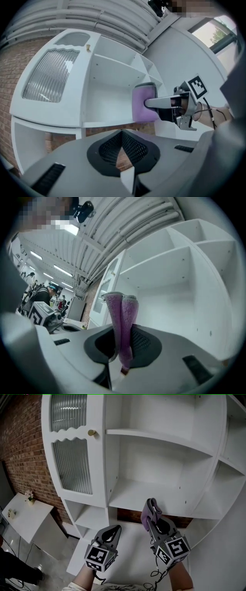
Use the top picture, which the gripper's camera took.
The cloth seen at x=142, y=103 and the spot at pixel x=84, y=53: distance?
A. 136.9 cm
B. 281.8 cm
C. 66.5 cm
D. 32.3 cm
D.
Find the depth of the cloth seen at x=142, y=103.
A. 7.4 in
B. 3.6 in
A.
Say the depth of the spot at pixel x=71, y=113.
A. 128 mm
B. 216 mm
A.
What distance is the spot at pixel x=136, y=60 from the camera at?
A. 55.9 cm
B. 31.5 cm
A.
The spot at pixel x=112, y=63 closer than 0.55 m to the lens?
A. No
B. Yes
B.
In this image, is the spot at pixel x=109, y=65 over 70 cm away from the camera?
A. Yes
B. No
B.
